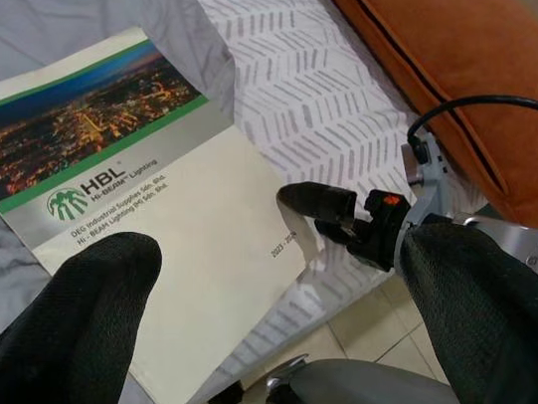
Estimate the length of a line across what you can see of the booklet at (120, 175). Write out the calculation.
True size ≈ 26.9 cm
Endpoints: (33, 71), (250, 328)
Size in pixels = √((250 - 33)² + (328 - 71)²) = 336 px
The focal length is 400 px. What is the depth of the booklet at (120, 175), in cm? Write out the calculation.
Depth = focal length · true size / size in pixels = 400 · 26.9 / 336 = 32.0 cm
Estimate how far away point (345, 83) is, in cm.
49.7
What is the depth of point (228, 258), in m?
0.310
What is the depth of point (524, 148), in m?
0.433
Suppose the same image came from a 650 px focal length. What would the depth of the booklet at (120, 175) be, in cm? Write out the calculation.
Depth = focal length · true size / size in pixels = 650 · 26.9 / 336 = 52.0 cm
